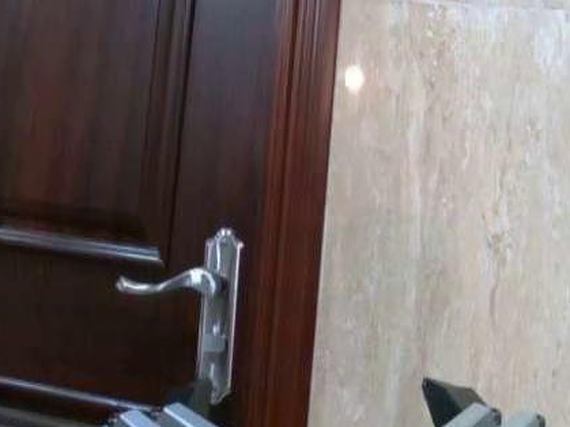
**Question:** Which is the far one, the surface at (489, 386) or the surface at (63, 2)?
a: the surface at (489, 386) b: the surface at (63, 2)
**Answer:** b

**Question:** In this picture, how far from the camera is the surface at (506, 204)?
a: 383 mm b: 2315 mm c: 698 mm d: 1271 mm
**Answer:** a

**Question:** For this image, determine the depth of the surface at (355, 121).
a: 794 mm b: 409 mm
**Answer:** b

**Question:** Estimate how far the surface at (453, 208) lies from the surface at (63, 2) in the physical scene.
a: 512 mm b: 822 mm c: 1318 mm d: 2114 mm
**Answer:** a

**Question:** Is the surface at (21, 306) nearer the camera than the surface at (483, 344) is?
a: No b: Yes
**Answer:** a

